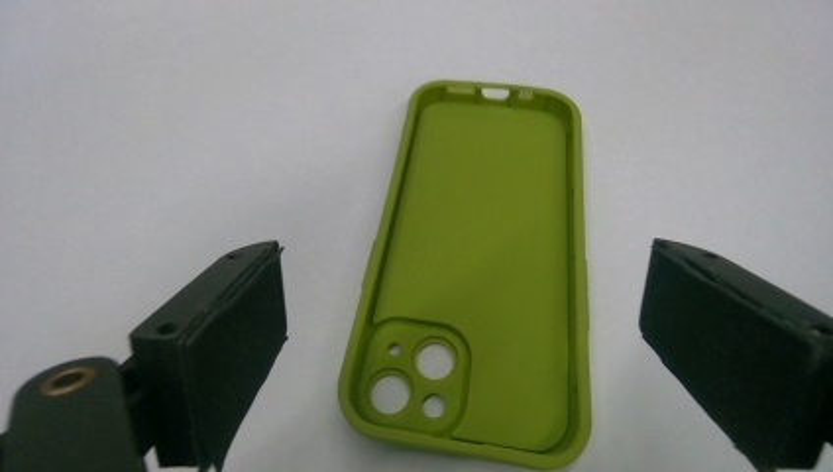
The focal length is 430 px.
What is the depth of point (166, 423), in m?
0.064
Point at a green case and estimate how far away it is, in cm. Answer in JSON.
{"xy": [476, 288], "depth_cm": 15.8}
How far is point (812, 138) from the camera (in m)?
0.191
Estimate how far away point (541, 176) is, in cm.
18.3
